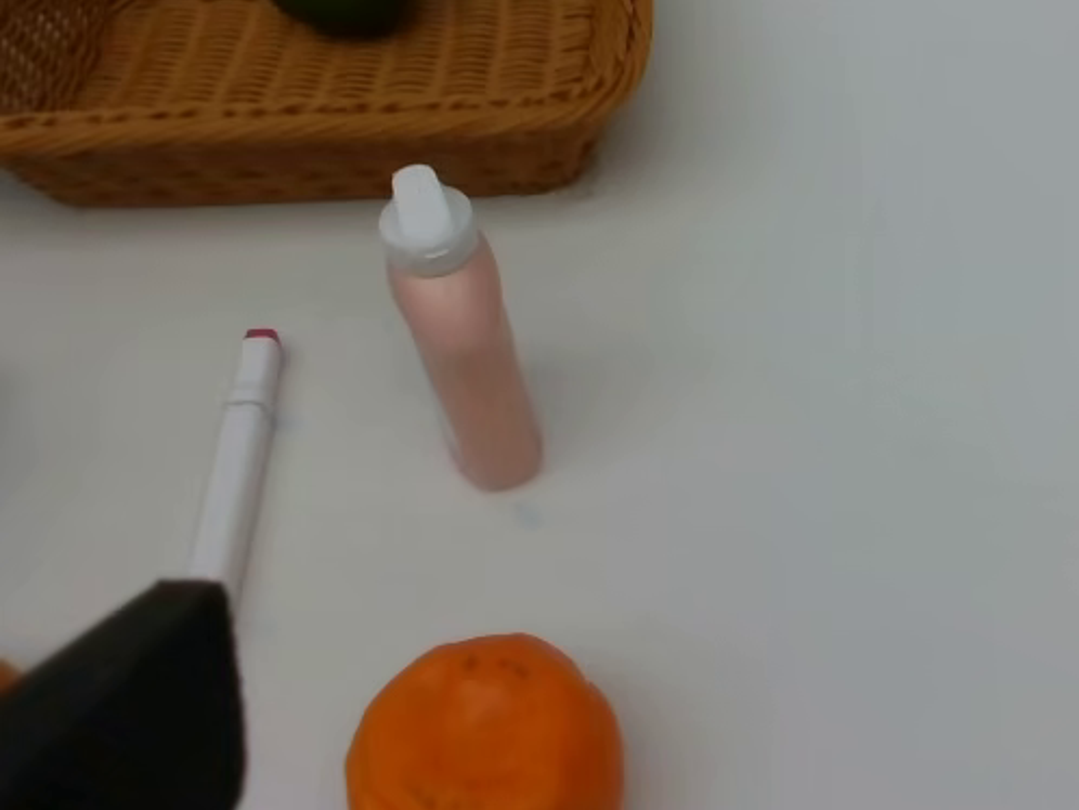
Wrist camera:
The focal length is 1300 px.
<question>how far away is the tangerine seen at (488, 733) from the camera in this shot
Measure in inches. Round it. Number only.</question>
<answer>13</answer>
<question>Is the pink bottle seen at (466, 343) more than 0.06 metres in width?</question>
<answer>no</answer>
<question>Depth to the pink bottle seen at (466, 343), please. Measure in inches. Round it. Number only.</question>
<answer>15</answer>
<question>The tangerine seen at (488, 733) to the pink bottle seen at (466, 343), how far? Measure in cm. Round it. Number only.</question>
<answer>11</answer>
